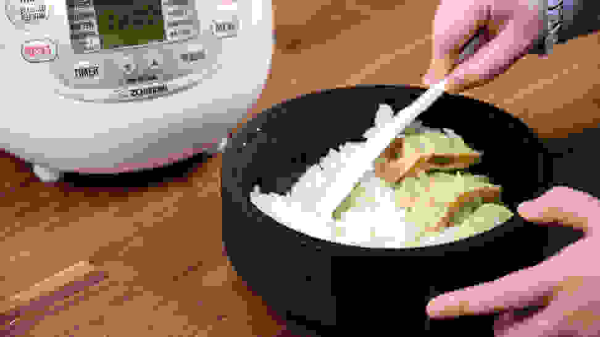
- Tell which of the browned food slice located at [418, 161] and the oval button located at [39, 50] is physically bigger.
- the browned food slice
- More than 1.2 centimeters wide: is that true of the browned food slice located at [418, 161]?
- yes
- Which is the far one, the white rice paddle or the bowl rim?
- the white rice paddle
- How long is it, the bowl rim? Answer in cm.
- roughly 17.7 centimeters
